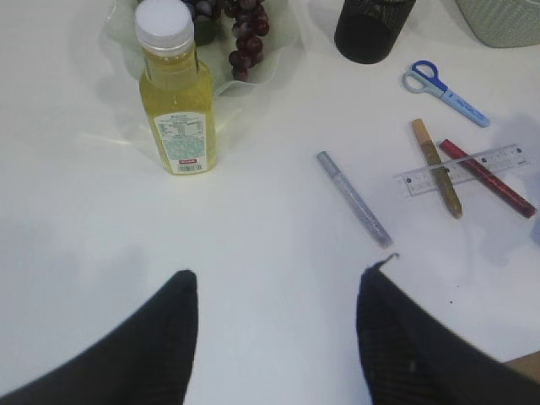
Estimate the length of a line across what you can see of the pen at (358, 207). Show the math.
Real size ≈ 12.9 cm
Edge pixels: (318, 153), (388, 247)
Apparent size = √((388 − 318)² + (247 − 153)²) = 117 px
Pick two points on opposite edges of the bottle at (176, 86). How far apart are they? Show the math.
Real size ≈ 5.9 cm
Edge pixels: (139, 89), (211, 84)
Apparent size = √((211 − 139)² + (89 − 84)²) = 72 px
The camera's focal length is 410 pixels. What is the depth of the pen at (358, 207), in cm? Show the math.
Depth = focal length × real size ÷ apparent size = 410 × 12.9 ÷ 117 = 45.2 cm
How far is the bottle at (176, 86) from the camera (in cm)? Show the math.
Depth = focal length × real size ÷ apparent size = 410 × 5.9 ÷ 72 = 33.6 cm
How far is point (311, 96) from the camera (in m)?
0.518
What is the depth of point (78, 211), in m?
0.432
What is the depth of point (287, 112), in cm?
50.6
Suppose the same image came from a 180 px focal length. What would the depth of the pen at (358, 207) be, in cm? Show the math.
Depth = focal length × real size ÷ apparent size = 180 × 12.9 ÷ 117 = 19.8 cm
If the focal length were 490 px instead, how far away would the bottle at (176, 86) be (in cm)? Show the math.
Depth = focal length × real size ÷ apparent size = 490 × 5.9 ÷ 72 = 40.2 cm
